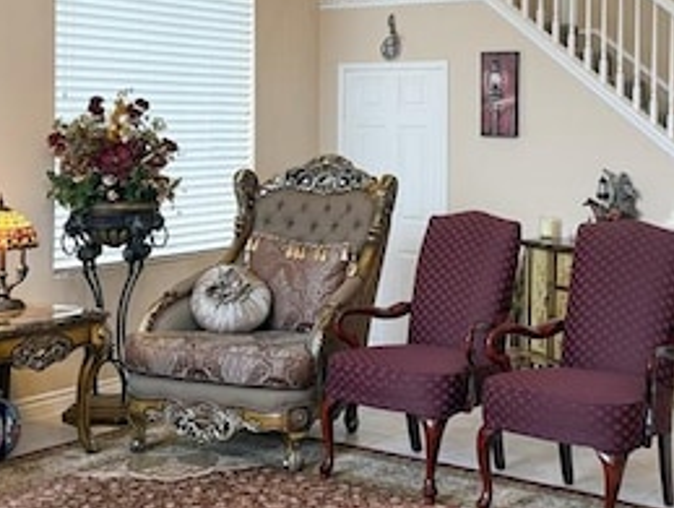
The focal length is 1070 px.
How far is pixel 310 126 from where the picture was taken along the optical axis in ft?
23.8

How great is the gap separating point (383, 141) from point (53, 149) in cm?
235

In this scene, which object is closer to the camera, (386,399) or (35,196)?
(386,399)

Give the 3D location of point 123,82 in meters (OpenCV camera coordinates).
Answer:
(-1.17, -0.96, 6.06)

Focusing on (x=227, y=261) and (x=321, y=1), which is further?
(x=321, y=1)

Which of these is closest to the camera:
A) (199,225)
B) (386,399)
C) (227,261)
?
(386,399)

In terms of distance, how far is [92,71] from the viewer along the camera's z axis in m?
5.89

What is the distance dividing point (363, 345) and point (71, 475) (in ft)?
4.39

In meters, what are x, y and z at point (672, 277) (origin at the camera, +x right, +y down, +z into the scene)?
(1.36, 0.10, 4.28)

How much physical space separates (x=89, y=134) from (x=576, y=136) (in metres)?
2.69

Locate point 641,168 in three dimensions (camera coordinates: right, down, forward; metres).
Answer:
(1.71, -0.48, 5.87)

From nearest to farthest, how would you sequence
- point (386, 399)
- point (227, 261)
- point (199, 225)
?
point (386, 399)
point (227, 261)
point (199, 225)

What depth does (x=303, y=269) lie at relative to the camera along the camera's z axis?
5.36m

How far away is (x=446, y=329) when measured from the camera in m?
4.99

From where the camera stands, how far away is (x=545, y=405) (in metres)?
4.03

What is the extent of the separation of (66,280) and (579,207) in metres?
2.85

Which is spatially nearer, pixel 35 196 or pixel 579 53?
pixel 35 196

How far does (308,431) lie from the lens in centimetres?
488

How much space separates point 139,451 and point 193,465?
344mm

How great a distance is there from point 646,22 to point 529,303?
211 cm

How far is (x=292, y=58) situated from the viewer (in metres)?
7.05

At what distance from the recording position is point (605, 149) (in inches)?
237

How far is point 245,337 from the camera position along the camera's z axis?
507cm
